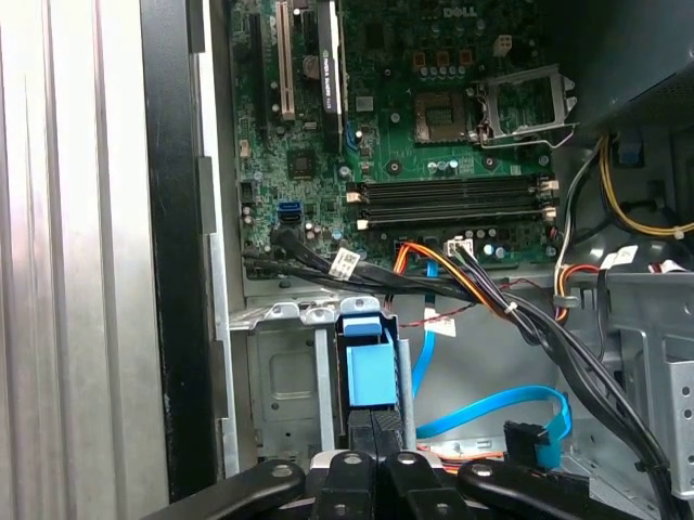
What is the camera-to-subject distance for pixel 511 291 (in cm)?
34.1

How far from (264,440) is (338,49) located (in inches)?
11.34

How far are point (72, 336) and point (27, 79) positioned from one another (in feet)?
0.695

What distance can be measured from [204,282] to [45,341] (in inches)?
9.98

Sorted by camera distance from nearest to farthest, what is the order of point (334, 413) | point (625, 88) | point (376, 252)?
1. point (334, 413)
2. point (625, 88)
3. point (376, 252)

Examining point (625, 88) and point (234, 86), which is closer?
point (625, 88)

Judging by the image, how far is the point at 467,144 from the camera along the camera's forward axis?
0.335 meters

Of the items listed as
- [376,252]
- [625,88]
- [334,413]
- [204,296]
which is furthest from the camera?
[376,252]

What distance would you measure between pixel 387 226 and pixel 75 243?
24.9cm

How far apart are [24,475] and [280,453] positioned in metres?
0.203

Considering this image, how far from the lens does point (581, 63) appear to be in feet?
0.987

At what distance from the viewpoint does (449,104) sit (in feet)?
1.097

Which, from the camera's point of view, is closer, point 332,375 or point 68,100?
point 332,375

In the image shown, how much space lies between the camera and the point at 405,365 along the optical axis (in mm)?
199

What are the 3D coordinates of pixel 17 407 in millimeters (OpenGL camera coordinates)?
(-259, -114, -338)

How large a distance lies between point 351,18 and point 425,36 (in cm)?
6.0

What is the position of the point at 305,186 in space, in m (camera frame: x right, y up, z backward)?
(-0.030, 0.060, -0.330)

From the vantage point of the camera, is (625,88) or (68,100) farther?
(68,100)

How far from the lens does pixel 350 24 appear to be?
13.21 inches

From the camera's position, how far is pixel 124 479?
33.8cm

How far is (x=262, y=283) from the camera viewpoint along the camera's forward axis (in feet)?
1.098

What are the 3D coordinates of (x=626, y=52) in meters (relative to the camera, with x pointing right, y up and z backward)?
(0.170, 0.129, -0.257)

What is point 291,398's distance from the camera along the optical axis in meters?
0.340
